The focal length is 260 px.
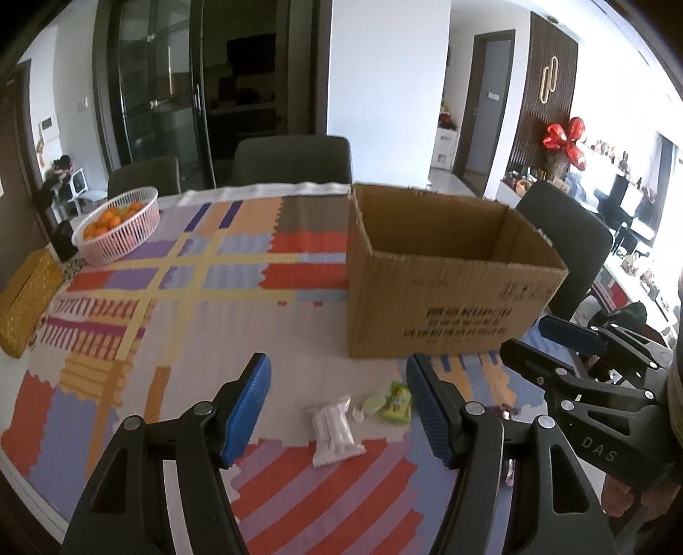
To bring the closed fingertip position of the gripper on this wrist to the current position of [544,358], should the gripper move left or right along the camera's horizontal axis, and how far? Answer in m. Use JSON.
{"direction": "right", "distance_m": 0.117}

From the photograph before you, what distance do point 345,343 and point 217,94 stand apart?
3.773 meters

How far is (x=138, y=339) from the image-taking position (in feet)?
0.959

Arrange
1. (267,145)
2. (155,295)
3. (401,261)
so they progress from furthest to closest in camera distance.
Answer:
(267,145) > (155,295) > (401,261)

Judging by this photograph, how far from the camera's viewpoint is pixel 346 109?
110.6 cm

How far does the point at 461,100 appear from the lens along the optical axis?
8.284ft

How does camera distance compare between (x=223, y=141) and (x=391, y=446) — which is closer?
(x=391, y=446)

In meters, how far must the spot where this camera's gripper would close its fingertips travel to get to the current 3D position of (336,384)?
0.160

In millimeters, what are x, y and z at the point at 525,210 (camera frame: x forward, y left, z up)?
(690, -631, 270)

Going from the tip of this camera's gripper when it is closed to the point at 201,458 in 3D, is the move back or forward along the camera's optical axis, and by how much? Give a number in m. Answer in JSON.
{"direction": "back", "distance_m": 0.078}

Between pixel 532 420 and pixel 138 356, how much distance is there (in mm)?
521

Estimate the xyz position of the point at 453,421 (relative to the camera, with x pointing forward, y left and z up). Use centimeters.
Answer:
(6.8, -3.6, -4.1)

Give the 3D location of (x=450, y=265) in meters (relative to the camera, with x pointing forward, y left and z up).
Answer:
(0.194, -0.089, 0.020)

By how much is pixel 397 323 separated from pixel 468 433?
18.3 cm

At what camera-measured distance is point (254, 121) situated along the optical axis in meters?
2.620

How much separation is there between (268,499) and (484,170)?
12.167 feet

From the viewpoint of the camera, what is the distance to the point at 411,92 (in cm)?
103.3

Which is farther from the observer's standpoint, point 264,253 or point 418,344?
point 264,253

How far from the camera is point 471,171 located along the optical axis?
3.025 m

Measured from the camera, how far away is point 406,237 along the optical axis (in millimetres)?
340

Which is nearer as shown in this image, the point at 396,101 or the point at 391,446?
the point at 391,446

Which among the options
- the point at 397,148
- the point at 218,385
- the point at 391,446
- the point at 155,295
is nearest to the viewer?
the point at 391,446

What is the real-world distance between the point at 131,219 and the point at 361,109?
1.186m

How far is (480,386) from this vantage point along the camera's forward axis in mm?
272

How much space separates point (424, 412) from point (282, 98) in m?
1.708

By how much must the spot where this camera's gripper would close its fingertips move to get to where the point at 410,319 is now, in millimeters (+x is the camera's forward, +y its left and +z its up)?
(112, -69, 7)

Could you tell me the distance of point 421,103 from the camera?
1071 mm
